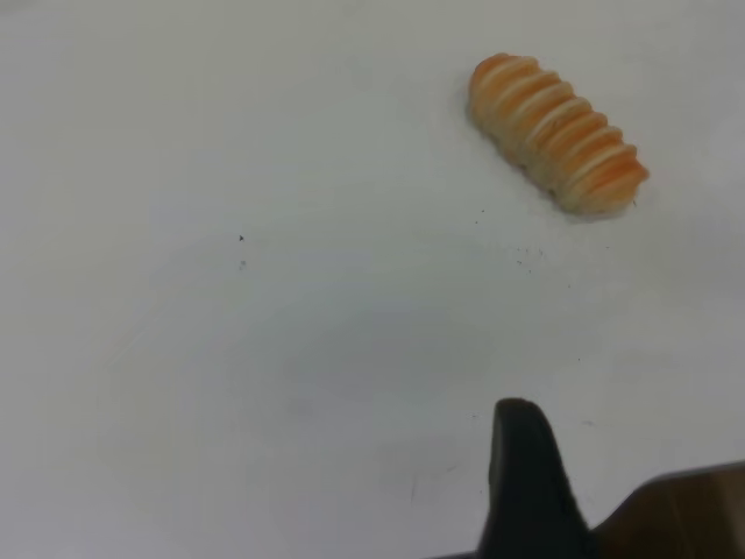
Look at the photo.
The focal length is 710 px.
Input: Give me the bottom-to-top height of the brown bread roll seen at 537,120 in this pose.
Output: 42 mm
